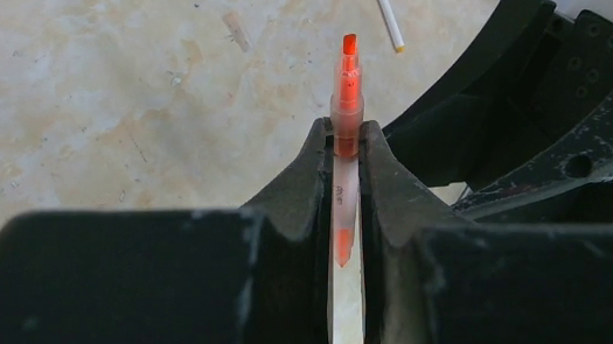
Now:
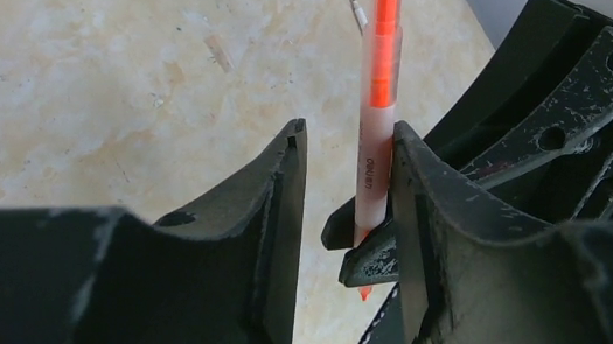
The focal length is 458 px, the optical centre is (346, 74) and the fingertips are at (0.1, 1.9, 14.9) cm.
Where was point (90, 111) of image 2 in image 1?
[107, 89]
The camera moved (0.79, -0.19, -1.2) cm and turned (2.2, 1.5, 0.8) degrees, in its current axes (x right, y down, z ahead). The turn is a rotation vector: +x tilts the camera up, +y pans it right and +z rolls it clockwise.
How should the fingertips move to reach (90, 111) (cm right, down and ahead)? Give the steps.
Match in image 1: (107, 89)
Lens distortion: small
With the camera's turn undone = (107, 89) rotated by (-2.2, -1.5, -0.8) degrees = (91, 110)
Shift in x = 91 - 90 = 1 px, too small to triangulate
Depth by eye ≈ 30.8 cm
Right of the camera ≈ -17.4 cm
Down from the camera ≈ 2.5 cm
From the fingertips = (right, down, depth) - fingertips = (-17.4, 2.5, 30.8) - (0.1, 1.9, 14.9) = (-17.5, 0.6, 15.9) cm
Between the fingers? no
